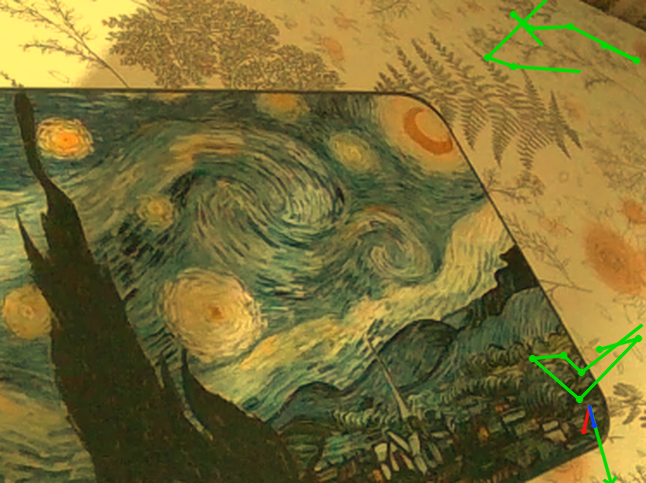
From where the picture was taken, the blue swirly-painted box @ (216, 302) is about 6 inches away.
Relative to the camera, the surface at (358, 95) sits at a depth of 9 inches.
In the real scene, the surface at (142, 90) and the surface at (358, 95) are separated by 3 inches, point to point.
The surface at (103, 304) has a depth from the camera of 6 inches.
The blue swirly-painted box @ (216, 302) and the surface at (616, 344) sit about 10 inches from each other.
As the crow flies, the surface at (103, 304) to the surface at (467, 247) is 4 inches.
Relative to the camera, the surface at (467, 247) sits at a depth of 8 inches.
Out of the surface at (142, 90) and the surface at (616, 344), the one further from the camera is the surface at (616, 344).
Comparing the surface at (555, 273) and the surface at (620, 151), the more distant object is the surface at (620, 151).
